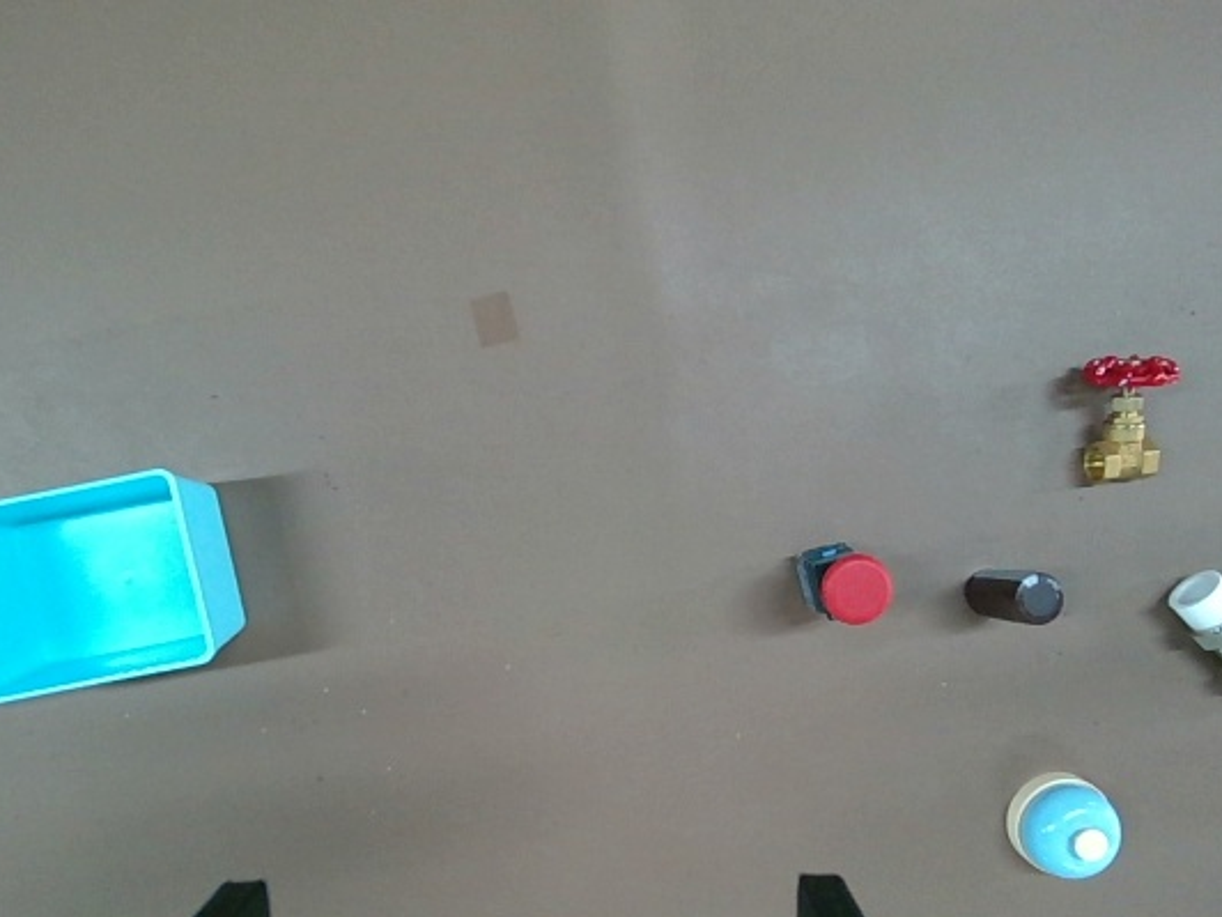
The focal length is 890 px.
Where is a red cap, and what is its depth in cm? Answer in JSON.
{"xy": [855, 587], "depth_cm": 48.3}
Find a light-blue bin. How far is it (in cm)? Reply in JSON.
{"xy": [70, 587], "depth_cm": 54.8}
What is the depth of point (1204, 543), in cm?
56.1
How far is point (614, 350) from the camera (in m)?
0.542
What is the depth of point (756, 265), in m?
0.539
